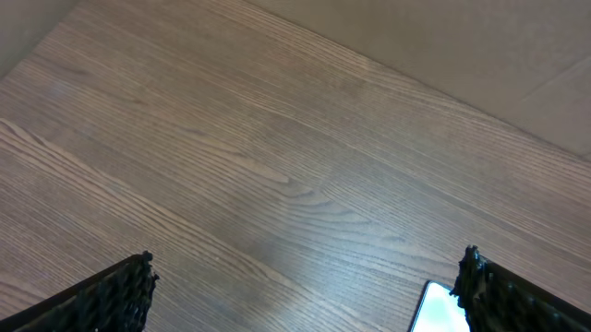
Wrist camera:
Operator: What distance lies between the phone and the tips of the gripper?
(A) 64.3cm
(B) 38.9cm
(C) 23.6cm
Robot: B
